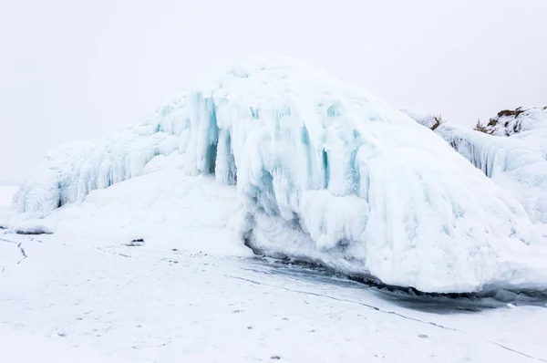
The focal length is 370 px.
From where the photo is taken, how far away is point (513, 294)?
20.7 ft

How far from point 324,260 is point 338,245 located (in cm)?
83

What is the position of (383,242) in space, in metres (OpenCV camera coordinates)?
(1.88, 1.04, 6.43)

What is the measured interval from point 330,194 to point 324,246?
43.3 inches

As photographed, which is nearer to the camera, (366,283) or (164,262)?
(366,283)

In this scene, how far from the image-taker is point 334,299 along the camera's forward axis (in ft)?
20.7

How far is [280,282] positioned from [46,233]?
1142 centimetres

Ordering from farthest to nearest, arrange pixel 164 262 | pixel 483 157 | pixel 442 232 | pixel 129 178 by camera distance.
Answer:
pixel 129 178, pixel 483 157, pixel 164 262, pixel 442 232

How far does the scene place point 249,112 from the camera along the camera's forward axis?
9.72 metres

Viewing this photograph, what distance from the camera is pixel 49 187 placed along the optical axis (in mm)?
17078

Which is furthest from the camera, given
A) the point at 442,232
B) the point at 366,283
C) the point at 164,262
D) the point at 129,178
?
the point at 129,178

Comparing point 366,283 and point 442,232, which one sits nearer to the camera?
point 442,232

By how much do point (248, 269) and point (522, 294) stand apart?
5341 mm

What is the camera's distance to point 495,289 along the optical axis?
6.25 metres

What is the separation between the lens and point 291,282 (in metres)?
7.52

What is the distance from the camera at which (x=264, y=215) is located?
34.0 feet

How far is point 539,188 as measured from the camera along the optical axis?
33.1 feet

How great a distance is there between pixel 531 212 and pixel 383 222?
5.90 m

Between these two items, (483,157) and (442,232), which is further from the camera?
(483,157)

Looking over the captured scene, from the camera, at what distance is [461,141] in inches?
513

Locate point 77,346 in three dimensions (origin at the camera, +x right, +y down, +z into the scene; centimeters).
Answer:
(-221, 186, 423)

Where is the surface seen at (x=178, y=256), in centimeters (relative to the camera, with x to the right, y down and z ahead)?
(-257, 203, 1012)

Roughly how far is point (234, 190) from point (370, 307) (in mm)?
7132
